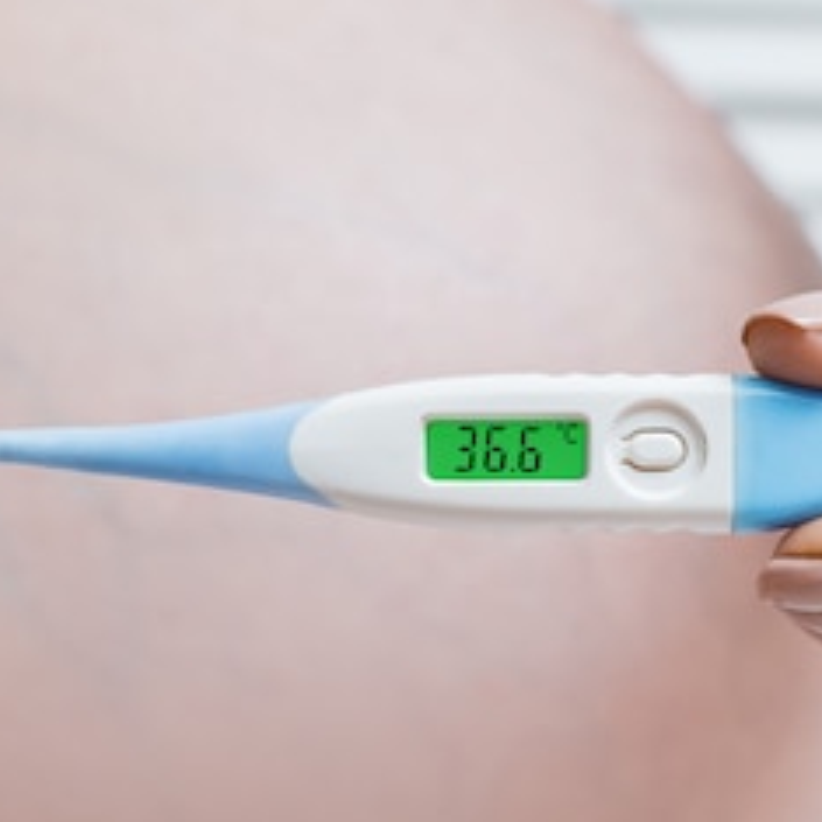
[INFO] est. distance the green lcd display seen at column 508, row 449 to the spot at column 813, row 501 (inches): 1.6
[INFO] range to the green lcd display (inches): 19.9
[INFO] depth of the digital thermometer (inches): 19.9
